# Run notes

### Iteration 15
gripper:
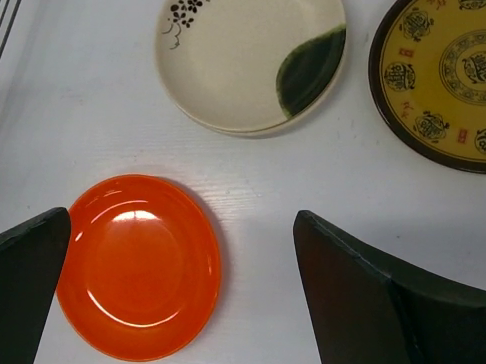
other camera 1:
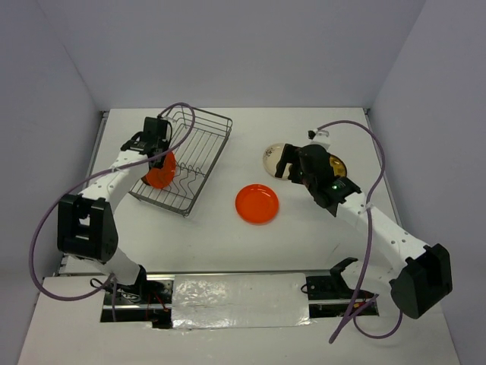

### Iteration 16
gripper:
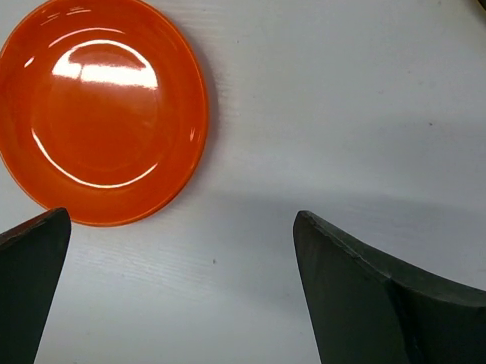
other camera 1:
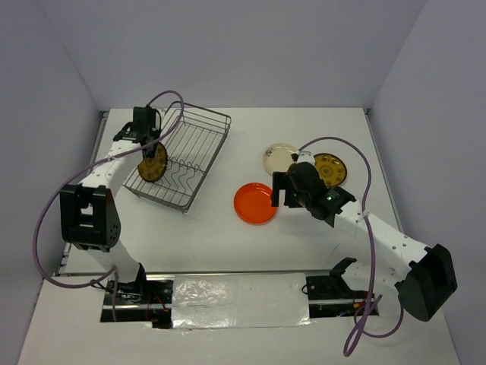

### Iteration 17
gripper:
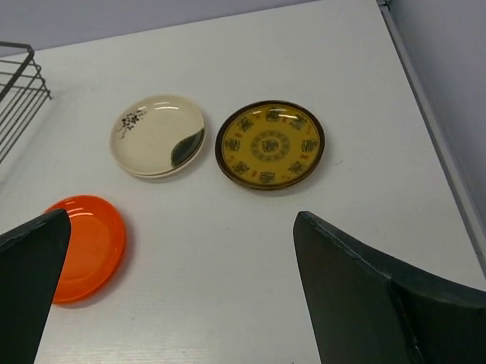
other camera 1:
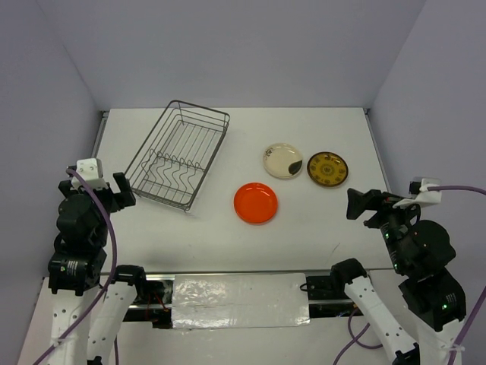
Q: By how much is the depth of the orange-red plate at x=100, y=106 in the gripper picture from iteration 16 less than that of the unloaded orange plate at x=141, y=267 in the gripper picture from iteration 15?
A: 6.1 centimeters
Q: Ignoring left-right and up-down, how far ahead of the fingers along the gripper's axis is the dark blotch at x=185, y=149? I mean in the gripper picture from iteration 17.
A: 31.6 centimeters
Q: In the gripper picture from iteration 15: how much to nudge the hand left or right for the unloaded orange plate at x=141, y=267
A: left 4.0 centimeters
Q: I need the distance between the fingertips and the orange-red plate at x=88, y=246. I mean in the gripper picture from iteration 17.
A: 41.5 centimeters
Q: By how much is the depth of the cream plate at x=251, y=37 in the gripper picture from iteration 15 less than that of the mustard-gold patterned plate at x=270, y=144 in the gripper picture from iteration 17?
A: 23.3 centimeters
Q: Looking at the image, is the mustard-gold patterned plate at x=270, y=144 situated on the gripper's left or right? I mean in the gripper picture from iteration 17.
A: right
